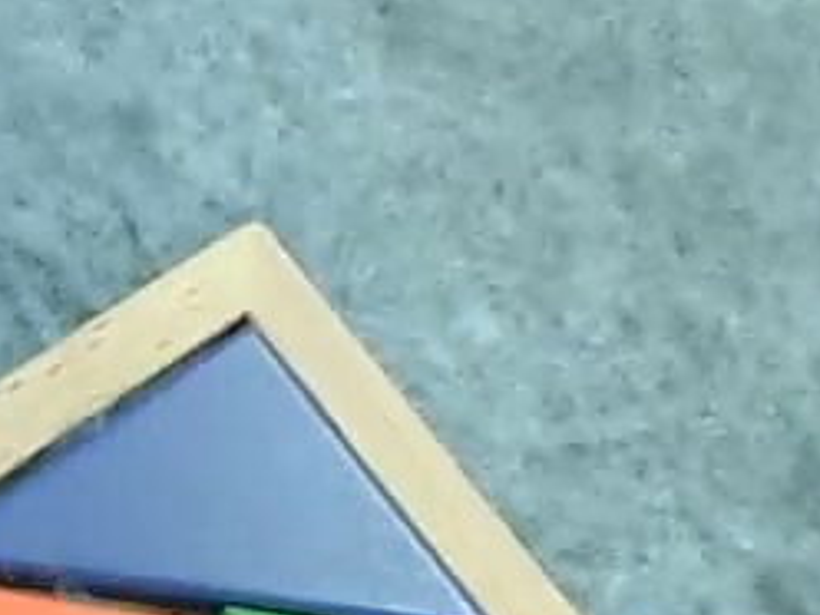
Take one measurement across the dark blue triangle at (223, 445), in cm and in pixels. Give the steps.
Actual size ≈ 3.4 cm
Edges: (205, 605), (237, 329)
Size in pixels = sqrt((237 - 205)^2 + (605 - 329)^2) = 278 px
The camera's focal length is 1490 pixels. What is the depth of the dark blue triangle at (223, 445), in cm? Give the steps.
Depth = focal length * actual size / size in pixels = 1490 * 3.4 / 278 = 18.2 cm
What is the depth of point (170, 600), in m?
0.165
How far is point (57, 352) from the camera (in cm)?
17.0
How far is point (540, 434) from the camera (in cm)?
19.4
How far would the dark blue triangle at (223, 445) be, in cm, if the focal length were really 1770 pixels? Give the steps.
Depth = focal length * actual size / size in pixels = 1770 * 3.4 / 278 = 21.6 cm
